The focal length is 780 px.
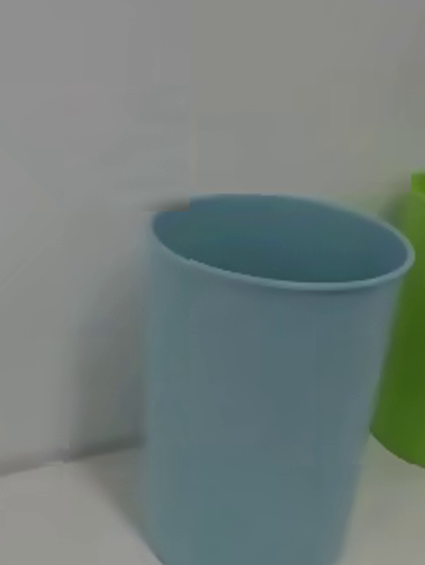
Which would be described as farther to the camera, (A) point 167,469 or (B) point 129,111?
(B) point 129,111

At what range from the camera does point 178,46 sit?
54.3 cm

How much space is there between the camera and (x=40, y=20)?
0.505 meters

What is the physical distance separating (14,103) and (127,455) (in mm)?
285

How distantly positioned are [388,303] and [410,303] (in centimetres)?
18.4

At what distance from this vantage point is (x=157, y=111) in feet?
1.816

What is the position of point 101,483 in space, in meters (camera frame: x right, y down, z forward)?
(-0.085, 0.155, 0.599)

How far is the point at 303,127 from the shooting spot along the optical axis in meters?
0.603

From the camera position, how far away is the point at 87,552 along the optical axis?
53.0 centimetres

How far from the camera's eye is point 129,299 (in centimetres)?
59.4

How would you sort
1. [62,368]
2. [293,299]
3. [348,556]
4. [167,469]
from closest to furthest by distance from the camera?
[293,299]
[167,469]
[348,556]
[62,368]

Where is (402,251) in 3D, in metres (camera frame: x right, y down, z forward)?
(0.118, -0.019, 0.478)

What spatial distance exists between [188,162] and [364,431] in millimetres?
231

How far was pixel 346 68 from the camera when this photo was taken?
23.62 inches

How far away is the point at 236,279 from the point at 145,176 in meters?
0.187

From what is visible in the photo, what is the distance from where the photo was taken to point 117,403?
0.622m

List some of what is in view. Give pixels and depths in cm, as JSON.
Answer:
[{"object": "light blue bin", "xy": [259, 400], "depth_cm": 43.3}]
